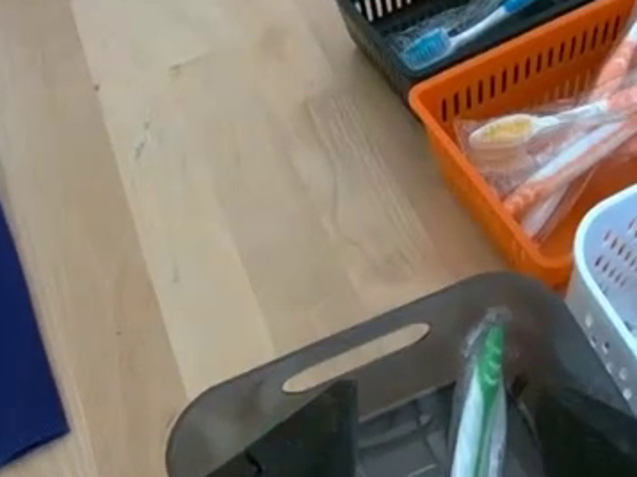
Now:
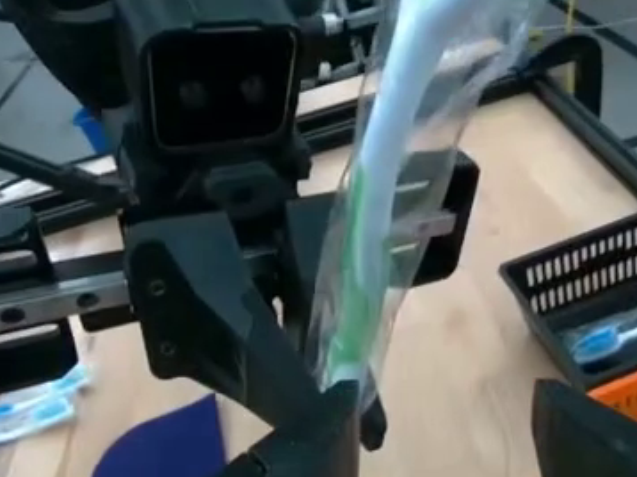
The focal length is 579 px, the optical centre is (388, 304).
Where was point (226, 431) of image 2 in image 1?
[4, 193]
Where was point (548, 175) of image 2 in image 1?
out of view
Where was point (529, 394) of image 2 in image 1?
[357, 114]
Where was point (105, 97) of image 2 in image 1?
out of view
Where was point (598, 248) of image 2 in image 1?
out of view
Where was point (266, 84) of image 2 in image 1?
moved
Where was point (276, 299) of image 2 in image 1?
out of view
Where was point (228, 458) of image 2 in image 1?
[9, 217]
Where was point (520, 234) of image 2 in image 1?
out of view
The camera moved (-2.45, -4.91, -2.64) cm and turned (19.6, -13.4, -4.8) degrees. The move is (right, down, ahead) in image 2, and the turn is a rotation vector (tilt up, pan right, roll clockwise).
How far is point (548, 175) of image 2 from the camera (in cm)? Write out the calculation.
Match in image 1: out of view, so can't triangulate
Estimated depth ≈ 54.4 cm
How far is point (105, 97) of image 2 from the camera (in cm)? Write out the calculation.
Match in image 1: out of view, so can't triangulate
Estimated depth ≈ 22.5 cm
